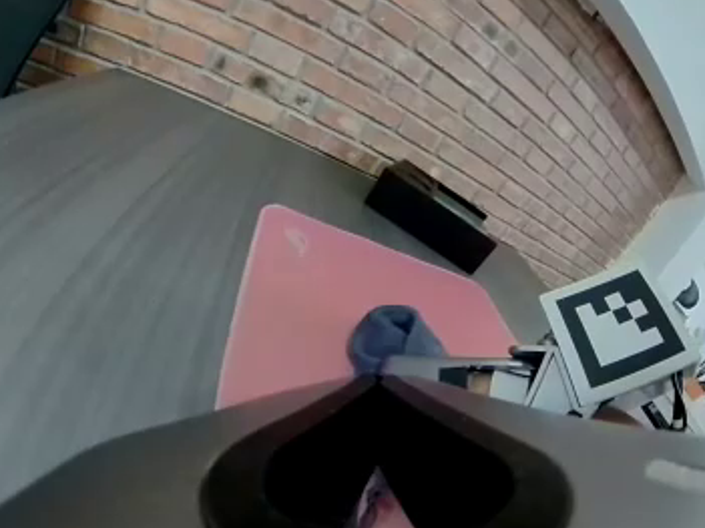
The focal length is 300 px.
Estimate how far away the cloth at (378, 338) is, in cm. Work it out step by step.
Physical size ≈ 6.6 cm
Opposite edges: (347, 348), (424, 325)
Size in pixels = √((424 − 347)² + (348 − 325)²) = 80 px
Depth = focal length × physical size ÷ size in pixels = 300 × 6.6 ÷ 80 = 24.8 cm
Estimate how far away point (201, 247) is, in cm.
26.1
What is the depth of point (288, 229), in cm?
36.1
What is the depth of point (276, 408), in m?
0.075
